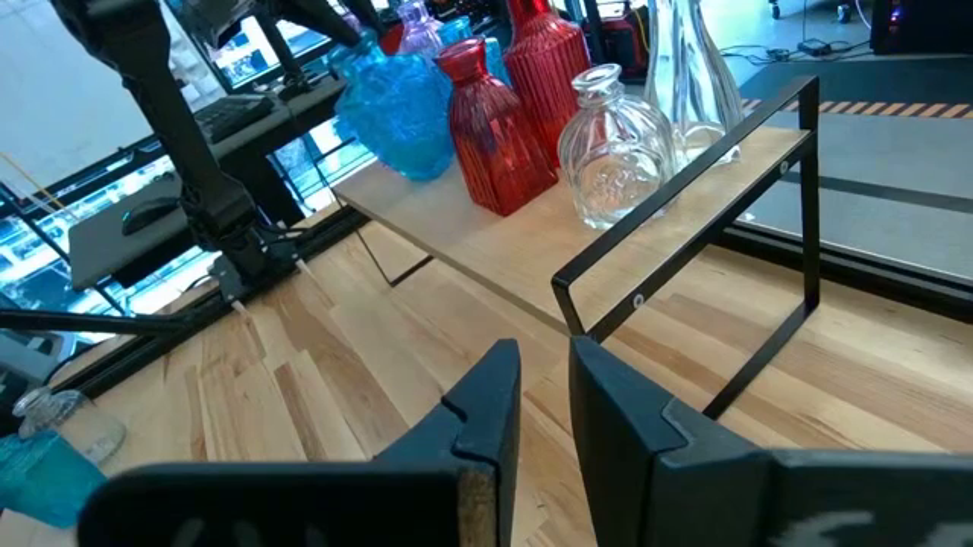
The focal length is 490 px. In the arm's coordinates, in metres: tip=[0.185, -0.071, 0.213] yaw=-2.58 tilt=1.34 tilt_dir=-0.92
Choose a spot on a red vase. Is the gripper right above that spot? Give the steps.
Red vase: pixel (508, 172)
Spot straight below the gripper: below the image
Gap right in the image ≈ -0.023 m
Gap up in the image ≈ 0.239 m
Image right, in the arm's axes = (cos(yaw), sin(yaw)) = (cos(-2.58), sin(-2.58)) = (-0.846, -0.533)
Image up, in the arm's axes = (-sin(yaw), cos(yaw)) = (0.533, -0.846)
Move = gap right × image right + gap up × image up = -0.023 × (-0.846, -0.533) + 0.239 × (0.533, -0.846) = (0.147, -0.190) m
New position = tip + move = (0.185, -0.071) + (0.147, -0.190) = (0.332, -0.261) m
Distance to move = √(0.147² + (-0.190)²) = 0.240 m
Lined up (within 0.02 m)? 0.240 ≥ 0.02, so no
